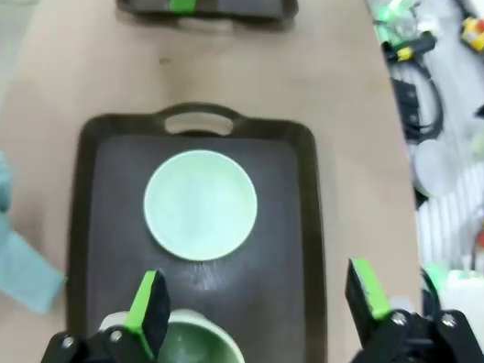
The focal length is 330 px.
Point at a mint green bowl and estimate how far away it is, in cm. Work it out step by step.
Pixel: (201, 205)
Opposite edges: (160, 165), (239, 244)
Size in pixels = sqrt((239 - 160)^2 + (244 - 165)^2) = 112 px
Actual size: about 11.4 cm
Depth = focal length * actual size / size in pixels = 330 * 11.4 / 112 = 33.6 cm
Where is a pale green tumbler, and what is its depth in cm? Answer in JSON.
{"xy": [197, 351], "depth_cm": 32.6}
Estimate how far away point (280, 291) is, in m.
0.36
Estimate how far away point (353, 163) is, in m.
0.43
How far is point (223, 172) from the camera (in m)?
0.35
